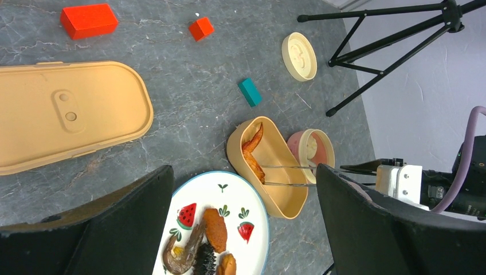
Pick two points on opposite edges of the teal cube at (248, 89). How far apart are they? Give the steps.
Physical size: about 5.1 cm
Edge pixels: (243, 81), (257, 104)
Apparent size = sqrt((257 - 243)^2 + (104 - 81)^2) = 27 px
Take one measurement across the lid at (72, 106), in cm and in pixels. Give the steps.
Physical size: about 10.2 cm
Edge pixels: (68, 63), (77, 156)
Apparent size = sqrt((77 - 68)^2 + (156 - 63)^2) = 93 px
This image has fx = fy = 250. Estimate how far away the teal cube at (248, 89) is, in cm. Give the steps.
Distance = focal length * physical size / apparent size = 250 * 5.1 / 27 = 47.2 cm
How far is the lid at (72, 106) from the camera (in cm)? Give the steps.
Distance = focal length * physical size / apparent size = 250 * 10.2 / 93 = 27.4 cm
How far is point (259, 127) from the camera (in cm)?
43.6
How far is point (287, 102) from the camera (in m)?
0.556
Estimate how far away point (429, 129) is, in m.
0.765
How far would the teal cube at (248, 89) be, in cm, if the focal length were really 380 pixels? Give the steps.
Distance = focal length * physical size / apparent size = 380 * 5.1 / 27 = 71.8 cm
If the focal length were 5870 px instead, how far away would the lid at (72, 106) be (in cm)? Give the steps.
Distance = focal length * physical size / apparent size = 5870 * 10.2 / 93 = 643.8 cm
